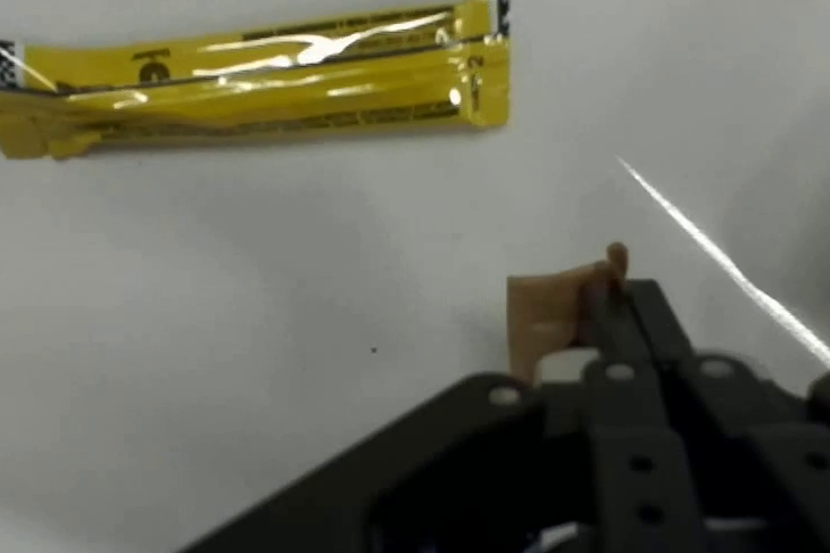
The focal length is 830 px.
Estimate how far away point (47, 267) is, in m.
0.188
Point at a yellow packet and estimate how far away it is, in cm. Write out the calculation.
Location: (391, 68)
Edges: (233, 33), (241, 137)
Span in pixels = √((241 − 233)² + (137 − 33)²) = 104 px
Real span ≈ 2.2 cm
Depth = focal length × real span / span in pixels = 830 × 2.2 / 104 = 17.6 cm
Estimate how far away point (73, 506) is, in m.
0.219
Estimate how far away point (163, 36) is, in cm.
17.1
